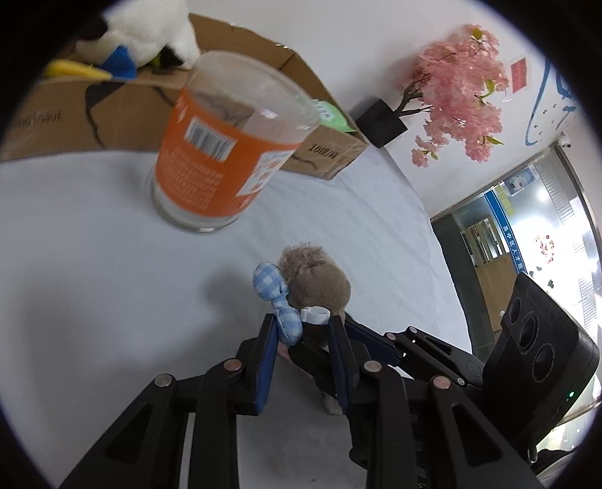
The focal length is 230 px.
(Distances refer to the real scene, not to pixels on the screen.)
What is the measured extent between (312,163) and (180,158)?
0.19m

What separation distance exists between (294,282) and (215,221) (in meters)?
0.07

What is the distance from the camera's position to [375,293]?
10.80 inches

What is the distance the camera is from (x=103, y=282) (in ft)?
0.34

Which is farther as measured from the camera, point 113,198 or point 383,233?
point 383,233

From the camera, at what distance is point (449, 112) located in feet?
1.31

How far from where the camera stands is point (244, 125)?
0.09m

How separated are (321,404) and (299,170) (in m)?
0.25

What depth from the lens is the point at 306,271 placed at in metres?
0.12

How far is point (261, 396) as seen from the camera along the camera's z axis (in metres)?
0.07

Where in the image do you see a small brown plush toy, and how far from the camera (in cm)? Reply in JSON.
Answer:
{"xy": [316, 282], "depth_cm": 12.5}

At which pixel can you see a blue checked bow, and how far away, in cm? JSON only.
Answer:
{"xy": [277, 297], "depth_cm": 12.3}

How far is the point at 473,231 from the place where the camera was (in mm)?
1836

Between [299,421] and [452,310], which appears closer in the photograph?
[299,421]

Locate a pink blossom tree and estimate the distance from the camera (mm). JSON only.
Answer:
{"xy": [459, 90], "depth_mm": 299}

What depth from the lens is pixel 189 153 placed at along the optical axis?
101 mm

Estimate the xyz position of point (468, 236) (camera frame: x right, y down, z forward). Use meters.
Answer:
(1.677, -0.226, 1.882)

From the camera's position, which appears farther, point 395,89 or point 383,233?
point 395,89

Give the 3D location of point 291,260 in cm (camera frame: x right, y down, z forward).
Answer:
(-0.6, 0.1, 12.8)

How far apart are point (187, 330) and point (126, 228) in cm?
8.2
